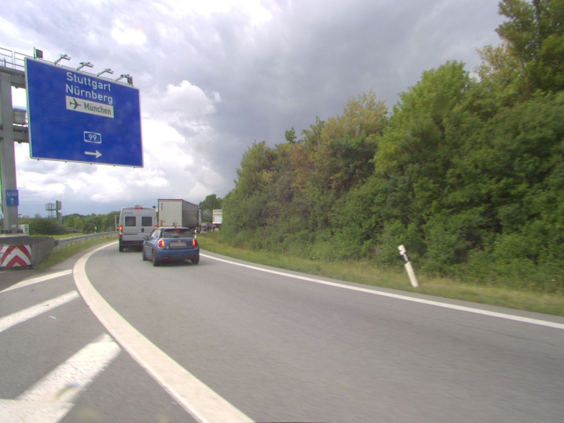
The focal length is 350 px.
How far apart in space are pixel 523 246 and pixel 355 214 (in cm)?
712

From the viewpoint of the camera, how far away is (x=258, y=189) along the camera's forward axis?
99.4 ft

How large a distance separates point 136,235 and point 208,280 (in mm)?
11718

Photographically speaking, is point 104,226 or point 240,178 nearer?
point 240,178

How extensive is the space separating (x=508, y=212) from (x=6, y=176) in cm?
2417

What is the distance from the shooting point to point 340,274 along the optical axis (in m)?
10.1

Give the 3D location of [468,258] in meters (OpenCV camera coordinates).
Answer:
(5.72, 1.38, 10.49)

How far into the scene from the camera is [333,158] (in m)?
18.4

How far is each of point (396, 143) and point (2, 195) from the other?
21.6m

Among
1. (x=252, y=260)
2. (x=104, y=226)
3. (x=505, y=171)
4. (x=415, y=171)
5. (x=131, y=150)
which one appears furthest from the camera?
(x=104, y=226)

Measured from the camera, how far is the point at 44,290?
805 centimetres

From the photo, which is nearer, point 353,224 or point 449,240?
point 449,240

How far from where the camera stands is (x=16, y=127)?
66.0ft

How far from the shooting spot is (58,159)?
2144cm

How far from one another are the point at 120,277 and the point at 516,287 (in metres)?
10.0

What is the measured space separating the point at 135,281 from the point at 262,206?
17.1 meters

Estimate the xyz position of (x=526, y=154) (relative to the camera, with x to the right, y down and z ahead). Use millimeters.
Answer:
(6829, -1532, 9562)

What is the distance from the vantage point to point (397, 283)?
8.56 metres

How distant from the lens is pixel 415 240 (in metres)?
12.3

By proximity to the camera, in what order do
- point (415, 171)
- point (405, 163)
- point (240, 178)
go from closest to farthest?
point (415, 171), point (405, 163), point (240, 178)

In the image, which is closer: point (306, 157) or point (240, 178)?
point (306, 157)

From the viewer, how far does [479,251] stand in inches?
393

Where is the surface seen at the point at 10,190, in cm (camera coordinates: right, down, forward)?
(-1535, -112, 1983)
